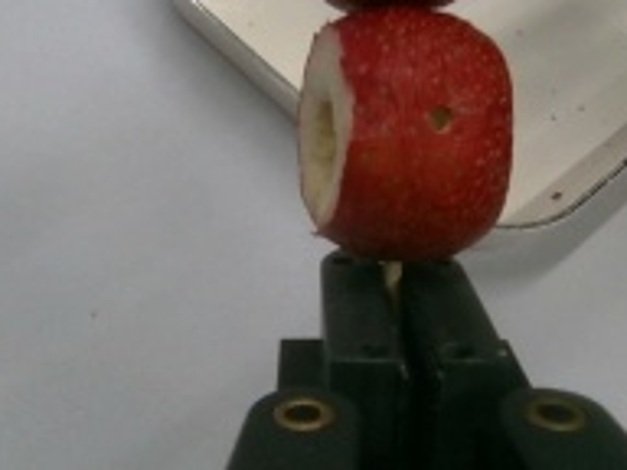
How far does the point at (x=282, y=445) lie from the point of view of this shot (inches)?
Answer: 2.6
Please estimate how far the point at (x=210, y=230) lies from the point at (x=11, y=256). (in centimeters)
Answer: 4.6
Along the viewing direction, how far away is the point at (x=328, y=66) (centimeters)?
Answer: 8.8
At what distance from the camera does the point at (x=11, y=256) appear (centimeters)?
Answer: 16.3
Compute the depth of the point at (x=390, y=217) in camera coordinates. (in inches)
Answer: 3.3
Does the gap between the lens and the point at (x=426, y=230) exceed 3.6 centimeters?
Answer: Yep
